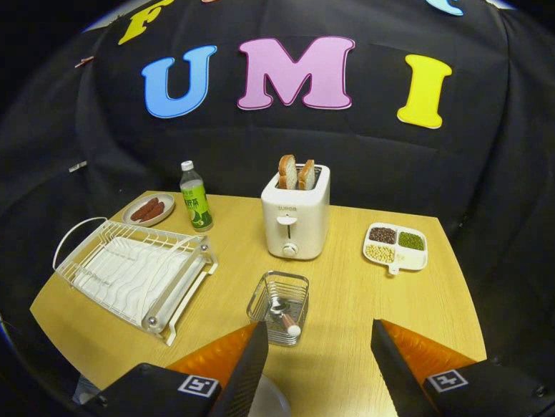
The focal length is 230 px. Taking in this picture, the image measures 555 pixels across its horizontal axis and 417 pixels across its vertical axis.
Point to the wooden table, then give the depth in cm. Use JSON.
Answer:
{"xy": [350, 387], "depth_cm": 22.1}

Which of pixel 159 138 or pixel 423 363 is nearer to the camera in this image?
pixel 423 363

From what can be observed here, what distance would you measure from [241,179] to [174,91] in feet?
1.516

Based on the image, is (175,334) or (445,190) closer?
(175,334)

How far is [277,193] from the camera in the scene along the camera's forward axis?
438mm

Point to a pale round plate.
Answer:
(264, 416)

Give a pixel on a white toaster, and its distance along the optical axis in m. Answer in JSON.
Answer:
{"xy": [294, 215], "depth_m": 0.422}

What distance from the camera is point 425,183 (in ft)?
2.263

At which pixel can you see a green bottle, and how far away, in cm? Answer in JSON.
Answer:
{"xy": [197, 198], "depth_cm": 56.2}

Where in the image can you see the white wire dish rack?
(135, 276)

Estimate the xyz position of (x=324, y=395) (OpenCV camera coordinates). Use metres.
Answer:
(0.048, 0.290, 0.215)

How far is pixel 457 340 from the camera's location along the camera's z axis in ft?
0.791

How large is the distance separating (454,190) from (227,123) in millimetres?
836

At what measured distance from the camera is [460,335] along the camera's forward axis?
24.7cm

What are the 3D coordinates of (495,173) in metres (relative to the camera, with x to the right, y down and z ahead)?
(0.741, -0.175, 0.543)

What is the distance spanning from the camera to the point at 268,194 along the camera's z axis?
44.1 centimetres

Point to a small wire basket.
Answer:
[277, 306]

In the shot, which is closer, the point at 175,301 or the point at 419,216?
the point at 175,301

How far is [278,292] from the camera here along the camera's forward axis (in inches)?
14.18

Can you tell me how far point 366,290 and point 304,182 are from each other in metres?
0.268

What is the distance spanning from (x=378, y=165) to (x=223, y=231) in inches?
20.60

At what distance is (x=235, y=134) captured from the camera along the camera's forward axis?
2.392 ft

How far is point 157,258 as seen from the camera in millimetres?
503
